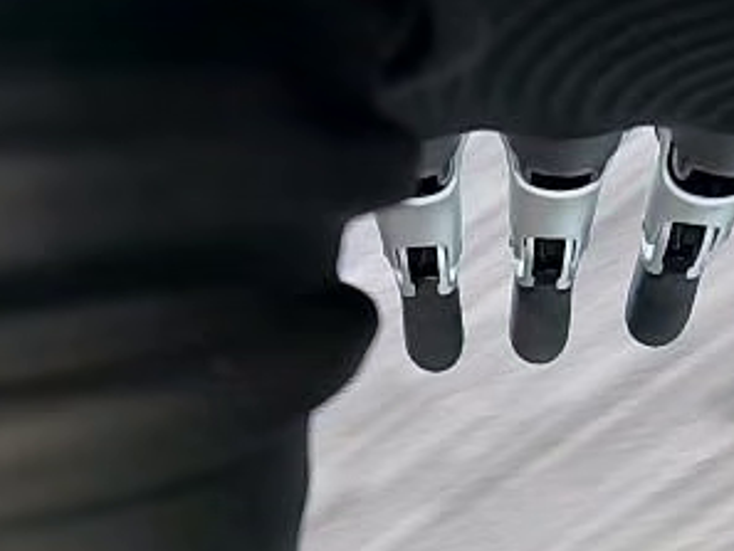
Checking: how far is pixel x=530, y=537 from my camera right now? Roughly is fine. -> The range from the camera to pixel x=530, y=537 is 56cm.
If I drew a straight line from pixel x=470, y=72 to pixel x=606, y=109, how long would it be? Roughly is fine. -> Straight-line distance, pixel x=470, y=72 to pixel x=606, y=109: 2cm.
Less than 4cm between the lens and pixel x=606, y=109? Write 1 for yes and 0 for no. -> 0
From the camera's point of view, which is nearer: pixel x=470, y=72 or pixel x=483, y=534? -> The nearer to the camera, of pixel x=470, y=72 and pixel x=483, y=534, is pixel x=470, y=72.
